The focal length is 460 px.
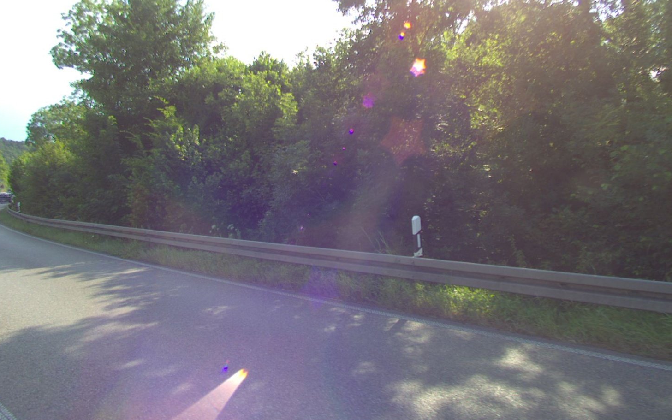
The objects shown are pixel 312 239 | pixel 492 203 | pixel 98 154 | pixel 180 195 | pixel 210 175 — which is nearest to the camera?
pixel 312 239

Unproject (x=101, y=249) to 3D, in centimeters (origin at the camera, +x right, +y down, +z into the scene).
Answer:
(-667, 110, 1276)

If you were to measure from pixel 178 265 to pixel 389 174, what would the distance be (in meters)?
4.92

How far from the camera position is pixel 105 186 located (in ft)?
66.6

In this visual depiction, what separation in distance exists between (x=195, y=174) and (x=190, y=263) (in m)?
5.10

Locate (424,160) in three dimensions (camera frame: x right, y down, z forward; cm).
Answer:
(185, -102, 982)

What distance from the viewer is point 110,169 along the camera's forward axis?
1855 centimetres

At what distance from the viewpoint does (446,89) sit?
376 inches

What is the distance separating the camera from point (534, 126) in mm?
10242

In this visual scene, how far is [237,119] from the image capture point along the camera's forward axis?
17.3 meters

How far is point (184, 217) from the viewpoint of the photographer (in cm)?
1391

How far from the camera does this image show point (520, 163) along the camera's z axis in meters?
12.2

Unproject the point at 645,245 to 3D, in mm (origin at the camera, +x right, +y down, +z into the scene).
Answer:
(4511, 491, 7009)

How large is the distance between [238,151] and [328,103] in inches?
191

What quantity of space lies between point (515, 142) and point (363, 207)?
551 centimetres

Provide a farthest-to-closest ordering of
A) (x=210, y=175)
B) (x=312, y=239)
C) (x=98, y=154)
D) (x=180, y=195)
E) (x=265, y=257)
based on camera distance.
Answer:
(x=98, y=154) → (x=210, y=175) → (x=180, y=195) → (x=312, y=239) → (x=265, y=257)

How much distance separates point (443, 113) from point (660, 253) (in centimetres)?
408

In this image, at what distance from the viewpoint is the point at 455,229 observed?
32.4 feet

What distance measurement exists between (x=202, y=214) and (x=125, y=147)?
9750 mm

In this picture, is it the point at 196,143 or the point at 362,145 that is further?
the point at 196,143

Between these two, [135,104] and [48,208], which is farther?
[48,208]

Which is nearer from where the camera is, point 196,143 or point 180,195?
point 180,195

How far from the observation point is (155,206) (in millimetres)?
14633
